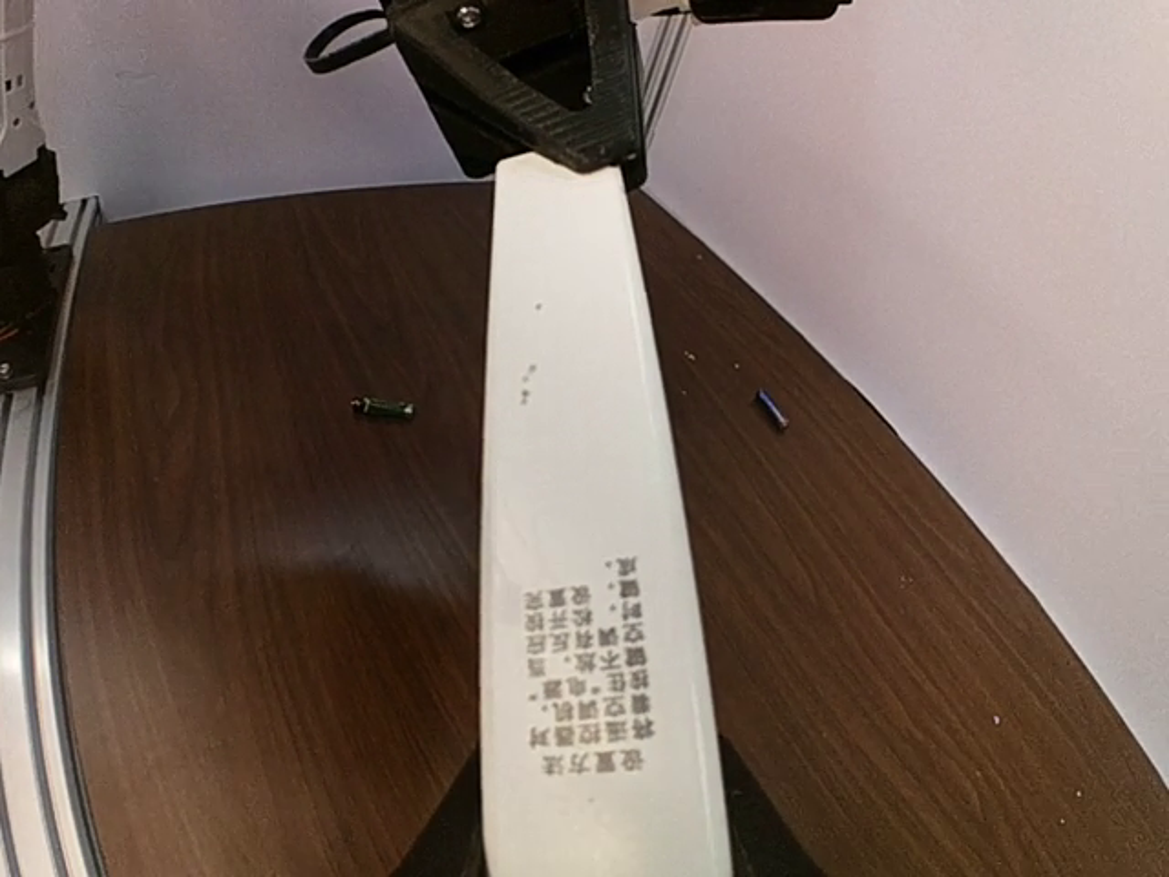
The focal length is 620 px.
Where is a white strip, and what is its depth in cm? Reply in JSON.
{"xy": [603, 781], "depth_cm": 6.6}
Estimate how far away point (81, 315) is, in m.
0.395
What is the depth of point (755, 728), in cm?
32.8
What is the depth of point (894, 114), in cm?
52.1
